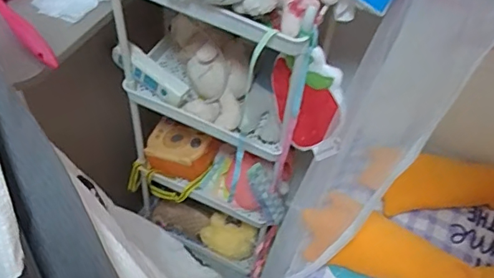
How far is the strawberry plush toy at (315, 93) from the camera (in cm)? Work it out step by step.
Endpoints: (315, 47), (315, 146)
Physical size: about 16.5 cm
Size in the image = 146 - 47 = 99 px
Focal length: about 500 px
Distance from the camera = focal length * physical size / size in the image = 500 * 16.5 / 99 = 83.3 cm
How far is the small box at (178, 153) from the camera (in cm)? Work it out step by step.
Endpoints: (147, 138), (210, 165)
Physical size: about 16.4 cm
Size in the image = sqrt((210 - 147)^2 + (165 - 138)^2) = 69 px
Distance from the camera = focal length * physical size / size in the image = 500 * 16.4 / 69 = 118.8 cm
